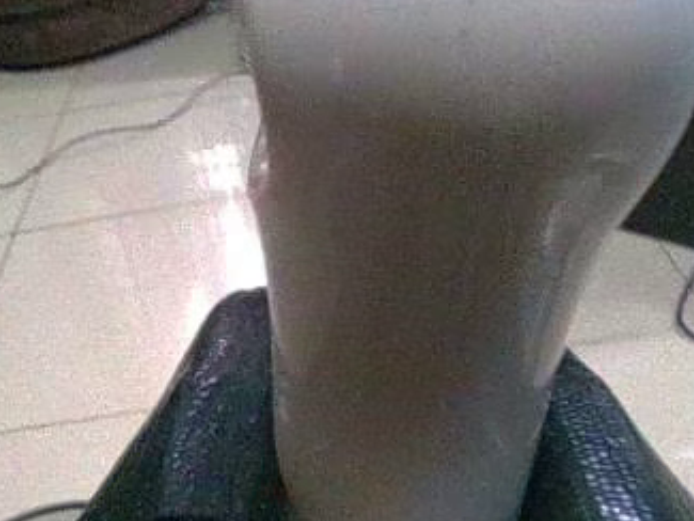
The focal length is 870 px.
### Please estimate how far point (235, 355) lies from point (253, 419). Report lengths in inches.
about 0.3 inches

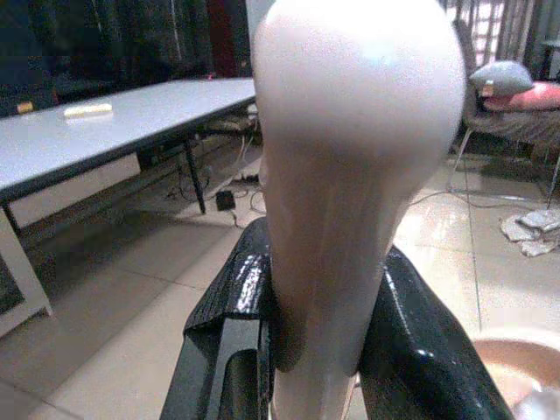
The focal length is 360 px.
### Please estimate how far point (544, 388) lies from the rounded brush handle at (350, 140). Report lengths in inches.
about 23.1 inches

